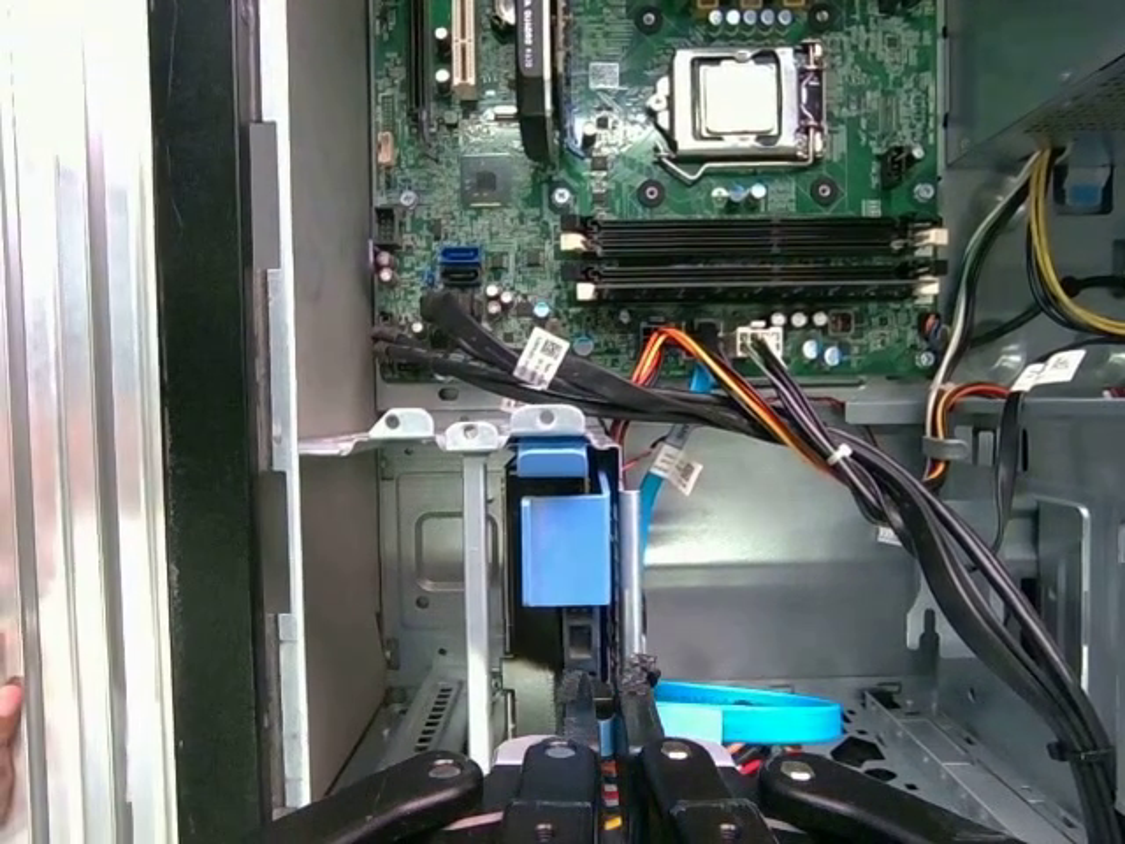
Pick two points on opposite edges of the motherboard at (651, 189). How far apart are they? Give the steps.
True size: about 24.3 cm
Edge pixels: (375, 189), (936, 189)
Size in the image = 936 - 375 = 561 px
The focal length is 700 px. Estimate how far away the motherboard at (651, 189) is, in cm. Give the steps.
Distance = focal length * true size / size in the image = 700 * 24.3 / 561 = 30.3 cm
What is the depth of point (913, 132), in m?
0.30
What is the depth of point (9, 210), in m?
0.32
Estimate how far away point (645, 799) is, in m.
0.10
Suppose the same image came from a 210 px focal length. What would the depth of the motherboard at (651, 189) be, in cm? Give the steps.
Distance = focal length * true size / size in the image = 210 * 24.3 / 561 = 9.1 cm
